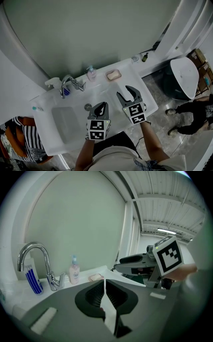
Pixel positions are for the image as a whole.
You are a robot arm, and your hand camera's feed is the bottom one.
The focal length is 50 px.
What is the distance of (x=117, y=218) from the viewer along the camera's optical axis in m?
0.91

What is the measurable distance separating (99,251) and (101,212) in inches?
22.26

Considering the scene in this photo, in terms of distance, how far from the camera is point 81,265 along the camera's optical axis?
546 mm

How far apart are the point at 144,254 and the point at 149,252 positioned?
0.114ft

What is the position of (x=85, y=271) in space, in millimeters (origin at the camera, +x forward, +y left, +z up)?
(381, 169, -129)

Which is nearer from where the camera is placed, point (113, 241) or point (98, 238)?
point (98, 238)

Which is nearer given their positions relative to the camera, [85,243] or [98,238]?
[85,243]

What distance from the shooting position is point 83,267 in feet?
1.91

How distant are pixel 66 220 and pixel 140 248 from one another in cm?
443.6

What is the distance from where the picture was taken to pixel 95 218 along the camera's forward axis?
53.4 centimetres

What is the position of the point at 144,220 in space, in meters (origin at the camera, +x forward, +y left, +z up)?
(2.095, -2.204, 2.054)

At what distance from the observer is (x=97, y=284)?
0.08m

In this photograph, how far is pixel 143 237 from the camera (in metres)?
3.34

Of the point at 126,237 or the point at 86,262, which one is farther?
the point at 126,237

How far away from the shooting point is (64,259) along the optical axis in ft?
1.27

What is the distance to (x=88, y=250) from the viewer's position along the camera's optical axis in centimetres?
58.5

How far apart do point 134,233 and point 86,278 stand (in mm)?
2433
